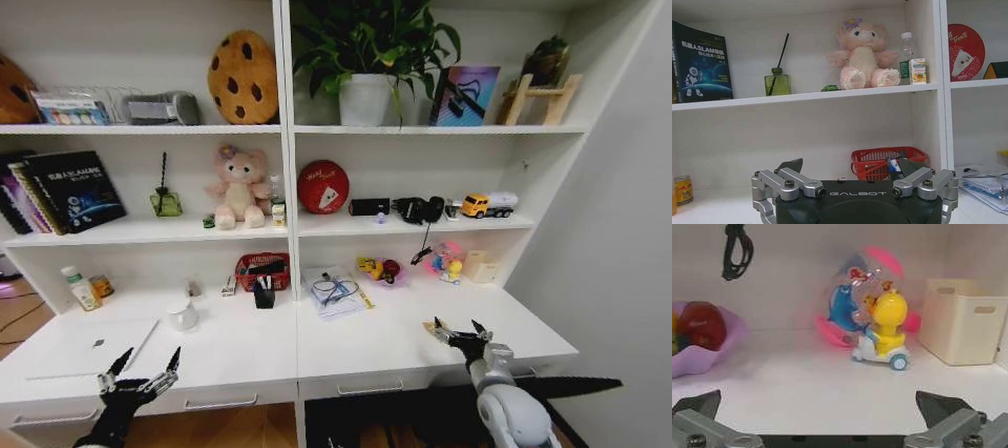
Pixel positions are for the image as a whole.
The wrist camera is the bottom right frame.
33 centimeters: is the beige box at (973,322) wider than that? Reply YES or NO.
NO.
Do you think the purple fruit bowl at (672,333) or the pink toy at (885,260) is closer to the camera?
The purple fruit bowl is nearer.
Please tell me the depth of the beige box at (973,322) as seen from the camera. Use cm.
It's roughly 65.4 centimeters from the lens.
